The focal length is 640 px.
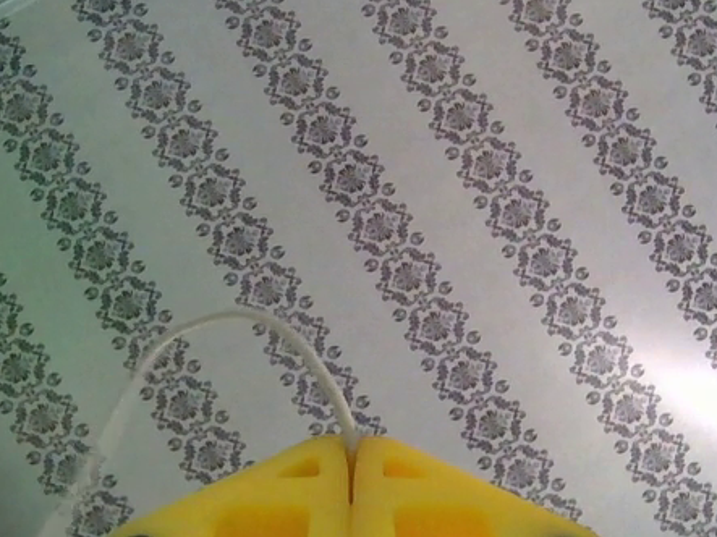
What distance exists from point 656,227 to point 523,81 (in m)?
0.210

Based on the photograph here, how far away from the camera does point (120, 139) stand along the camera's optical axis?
660 millimetres

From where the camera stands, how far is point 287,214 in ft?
2.192

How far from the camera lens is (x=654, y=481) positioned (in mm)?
683

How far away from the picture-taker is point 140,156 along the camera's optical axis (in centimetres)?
66.1

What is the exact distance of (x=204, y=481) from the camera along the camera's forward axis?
0.663 metres

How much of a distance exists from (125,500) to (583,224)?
21.99 inches

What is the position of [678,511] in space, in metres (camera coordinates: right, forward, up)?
(0.338, 0.685, -0.256)

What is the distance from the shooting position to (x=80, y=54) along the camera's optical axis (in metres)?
0.657

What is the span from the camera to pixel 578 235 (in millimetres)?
679

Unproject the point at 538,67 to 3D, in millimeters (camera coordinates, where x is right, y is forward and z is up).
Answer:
(193, 677, 217)

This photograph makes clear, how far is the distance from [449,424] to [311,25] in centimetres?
44.7

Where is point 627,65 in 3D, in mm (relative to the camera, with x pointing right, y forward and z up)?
(290, 679, 219)

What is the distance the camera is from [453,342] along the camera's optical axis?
675mm

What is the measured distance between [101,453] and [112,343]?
4.47 inches

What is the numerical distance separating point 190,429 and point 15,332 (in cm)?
20.8

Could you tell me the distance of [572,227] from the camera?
2.228 ft

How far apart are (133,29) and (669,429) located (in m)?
0.709
